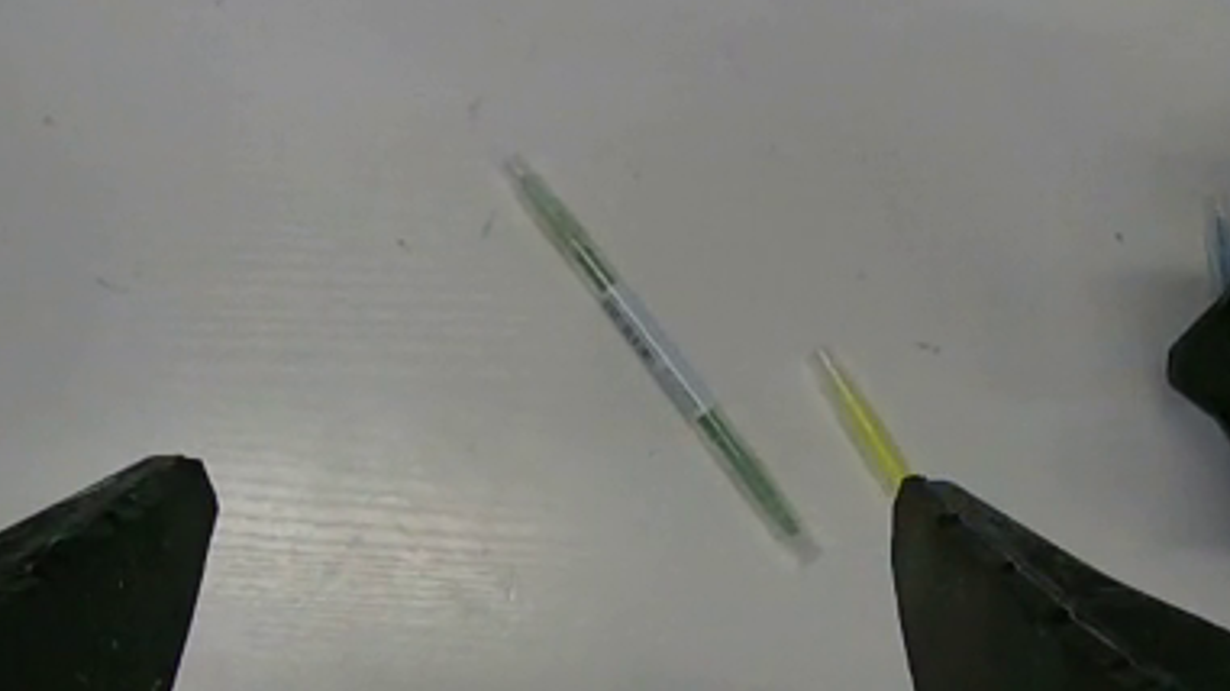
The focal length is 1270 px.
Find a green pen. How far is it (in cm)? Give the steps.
Location: (647, 340)
Opposite edges: (509, 158), (812, 557)
Size in the image = sqrt((812 - 509)^2 + (557 - 158)^2) = 501 px
True size: about 15.4 cm
Depth = focal length * true size / size in the image = 1270 * 15.4 / 501 = 39.0 cm
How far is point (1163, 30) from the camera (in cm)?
43.0
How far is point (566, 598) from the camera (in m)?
0.370
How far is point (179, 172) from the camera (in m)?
0.390
